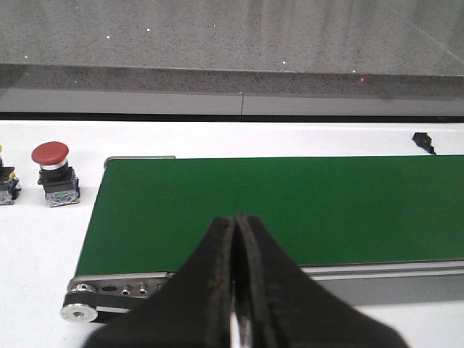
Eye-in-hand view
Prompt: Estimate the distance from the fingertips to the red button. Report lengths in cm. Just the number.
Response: 35.8

